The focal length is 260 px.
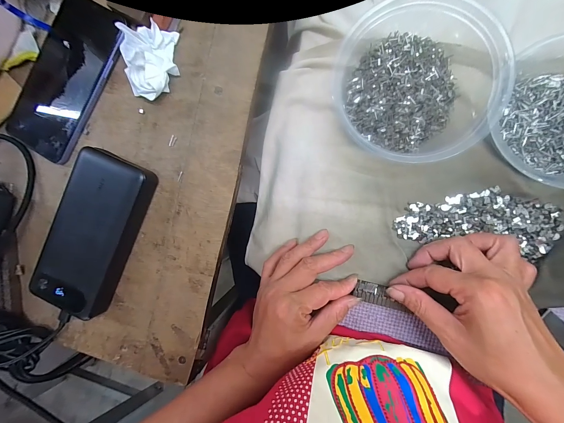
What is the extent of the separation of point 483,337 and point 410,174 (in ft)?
0.481

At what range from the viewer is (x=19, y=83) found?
0.898 ft

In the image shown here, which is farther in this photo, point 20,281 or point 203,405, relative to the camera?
point 20,281

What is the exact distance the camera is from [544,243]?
235 mm

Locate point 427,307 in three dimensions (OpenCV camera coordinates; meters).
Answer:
(0.121, 0.079, 0.212)

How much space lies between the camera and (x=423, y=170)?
0.830ft

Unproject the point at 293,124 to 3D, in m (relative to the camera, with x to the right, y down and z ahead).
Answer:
(0.012, -0.093, 0.275)

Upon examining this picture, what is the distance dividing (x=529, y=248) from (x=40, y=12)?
1.754ft

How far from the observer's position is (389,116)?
0.237 m

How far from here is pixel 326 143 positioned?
265 mm

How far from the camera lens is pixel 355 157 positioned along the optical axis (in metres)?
0.259

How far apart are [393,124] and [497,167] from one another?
105 mm

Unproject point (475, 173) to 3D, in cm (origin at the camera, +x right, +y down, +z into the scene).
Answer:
(18.5, -3.6, 24.5)

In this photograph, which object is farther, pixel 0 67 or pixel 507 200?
pixel 0 67

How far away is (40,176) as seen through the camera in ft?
0.893

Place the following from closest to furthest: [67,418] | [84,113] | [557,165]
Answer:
1. [557,165]
2. [84,113]
3. [67,418]

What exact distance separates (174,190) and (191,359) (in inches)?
6.73

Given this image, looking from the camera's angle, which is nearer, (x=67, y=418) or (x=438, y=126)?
(x=438, y=126)

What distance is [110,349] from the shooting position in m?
0.266

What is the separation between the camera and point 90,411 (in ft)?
4.108

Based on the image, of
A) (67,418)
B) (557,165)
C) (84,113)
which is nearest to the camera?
(557,165)

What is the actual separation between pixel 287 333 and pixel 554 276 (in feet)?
0.798

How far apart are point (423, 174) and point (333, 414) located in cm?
21.8
